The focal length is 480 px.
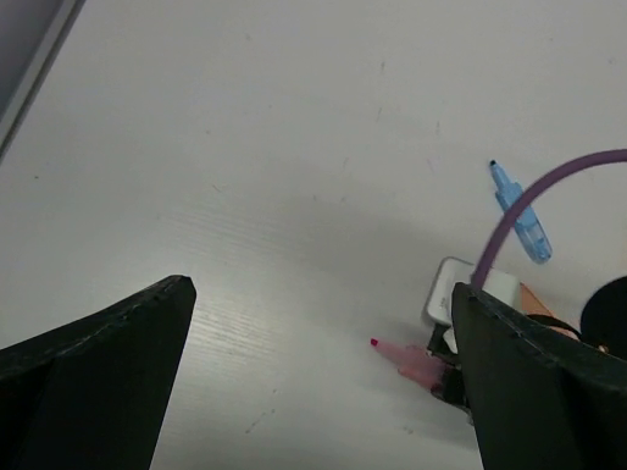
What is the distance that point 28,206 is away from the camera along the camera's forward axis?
0.408m

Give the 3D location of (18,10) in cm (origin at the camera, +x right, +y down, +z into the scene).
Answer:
(-27.3, -20.8, 45.6)

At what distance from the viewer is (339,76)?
19.42 inches

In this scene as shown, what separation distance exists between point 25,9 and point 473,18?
18.45 inches

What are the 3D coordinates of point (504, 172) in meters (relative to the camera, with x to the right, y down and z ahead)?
(0.197, -0.064, 0.483)

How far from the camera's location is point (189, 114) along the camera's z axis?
0.455m

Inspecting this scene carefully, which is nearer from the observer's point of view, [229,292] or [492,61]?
[229,292]

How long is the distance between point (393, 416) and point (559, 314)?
0.195 meters

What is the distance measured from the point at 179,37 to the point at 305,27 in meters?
0.128

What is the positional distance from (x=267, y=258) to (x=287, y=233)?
0.094 ft

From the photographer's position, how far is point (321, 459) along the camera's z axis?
384 mm

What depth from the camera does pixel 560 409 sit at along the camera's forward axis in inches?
2.89

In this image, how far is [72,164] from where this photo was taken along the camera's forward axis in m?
0.424

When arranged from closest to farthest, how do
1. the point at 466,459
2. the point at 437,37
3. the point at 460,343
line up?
the point at 460,343 < the point at 466,459 < the point at 437,37

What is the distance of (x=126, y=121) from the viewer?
0.443m

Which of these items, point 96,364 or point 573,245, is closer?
point 96,364

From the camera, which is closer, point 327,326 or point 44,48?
point 327,326

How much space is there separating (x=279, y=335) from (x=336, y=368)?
0.055 metres

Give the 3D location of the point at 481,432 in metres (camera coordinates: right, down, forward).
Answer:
(0.041, 0.049, 0.116)

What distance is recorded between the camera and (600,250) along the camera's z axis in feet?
1.582

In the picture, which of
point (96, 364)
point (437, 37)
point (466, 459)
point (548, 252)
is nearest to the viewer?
point (96, 364)

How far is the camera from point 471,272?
44.8 centimetres

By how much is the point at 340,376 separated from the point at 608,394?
1.177 ft
